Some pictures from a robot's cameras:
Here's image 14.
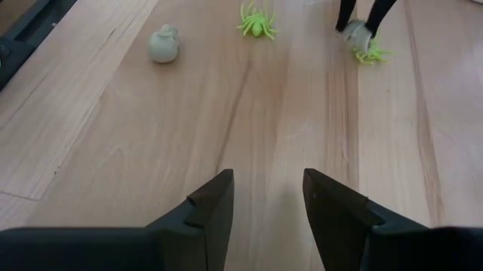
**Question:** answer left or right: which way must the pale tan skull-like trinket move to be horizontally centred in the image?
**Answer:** right

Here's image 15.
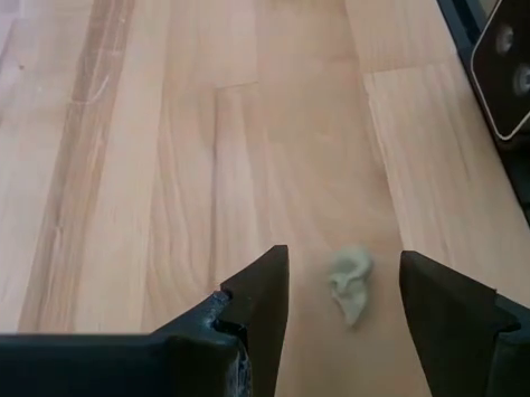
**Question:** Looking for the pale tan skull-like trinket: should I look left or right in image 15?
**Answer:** right

